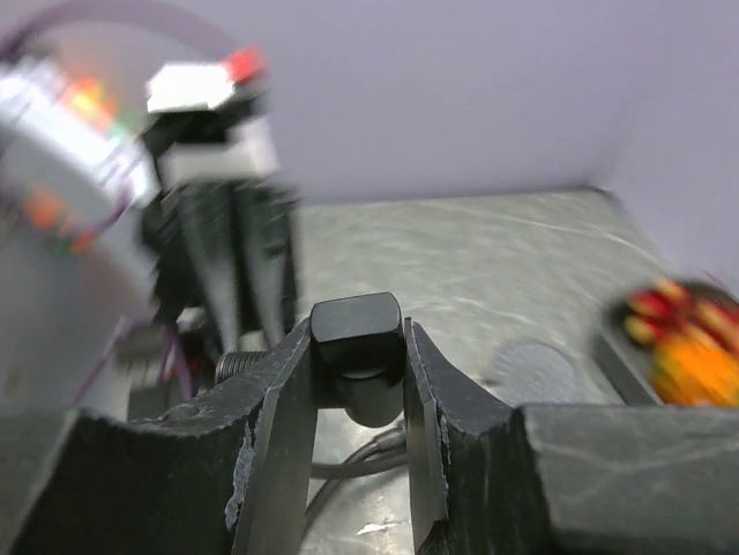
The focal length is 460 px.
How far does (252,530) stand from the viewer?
0.228 ft

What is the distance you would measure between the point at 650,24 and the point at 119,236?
832 millimetres

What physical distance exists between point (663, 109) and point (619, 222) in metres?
0.207

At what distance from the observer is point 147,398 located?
514 mm

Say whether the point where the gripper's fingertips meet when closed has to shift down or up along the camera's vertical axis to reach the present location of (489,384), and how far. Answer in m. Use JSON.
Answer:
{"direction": "down", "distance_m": 0.116}

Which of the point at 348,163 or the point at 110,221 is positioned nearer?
the point at 110,221

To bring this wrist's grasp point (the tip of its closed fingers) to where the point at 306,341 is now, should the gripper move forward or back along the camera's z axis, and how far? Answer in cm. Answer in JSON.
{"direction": "back", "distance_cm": 2.7}

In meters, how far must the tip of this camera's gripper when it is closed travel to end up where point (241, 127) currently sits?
0.175

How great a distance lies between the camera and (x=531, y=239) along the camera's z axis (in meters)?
0.792

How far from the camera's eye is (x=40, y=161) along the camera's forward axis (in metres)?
0.403

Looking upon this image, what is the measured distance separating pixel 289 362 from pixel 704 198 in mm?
846

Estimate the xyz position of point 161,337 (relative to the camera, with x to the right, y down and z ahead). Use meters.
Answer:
(-0.267, 0.076, 0.556)

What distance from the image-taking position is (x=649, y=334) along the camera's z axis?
0.632 m

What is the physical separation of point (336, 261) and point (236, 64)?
0.456 metres

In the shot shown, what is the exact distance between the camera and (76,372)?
530 mm

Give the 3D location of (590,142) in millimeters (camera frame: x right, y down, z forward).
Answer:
(414, -258, 878)

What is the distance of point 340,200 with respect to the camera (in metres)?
0.833

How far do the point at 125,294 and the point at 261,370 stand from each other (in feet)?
1.983

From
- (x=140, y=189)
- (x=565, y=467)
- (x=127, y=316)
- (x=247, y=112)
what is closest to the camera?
(x=565, y=467)

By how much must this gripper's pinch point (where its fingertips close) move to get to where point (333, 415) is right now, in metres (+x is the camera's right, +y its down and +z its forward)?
(-0.048, 0.147, 0.385)

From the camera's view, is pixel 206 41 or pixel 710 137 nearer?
pixel 206 41

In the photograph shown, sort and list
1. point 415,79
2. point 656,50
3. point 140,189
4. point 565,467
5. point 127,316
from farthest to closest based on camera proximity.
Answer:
point 656,50 → point 415,79 → point 127,316 → point 140,189 → point 565,467

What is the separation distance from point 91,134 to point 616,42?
2.516 ft

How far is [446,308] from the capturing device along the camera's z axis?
666mm

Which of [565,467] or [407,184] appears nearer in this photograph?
[565,467]

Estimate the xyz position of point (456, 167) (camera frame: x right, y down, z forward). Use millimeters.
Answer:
(145, -200, 840)

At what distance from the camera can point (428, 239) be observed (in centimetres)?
76.2
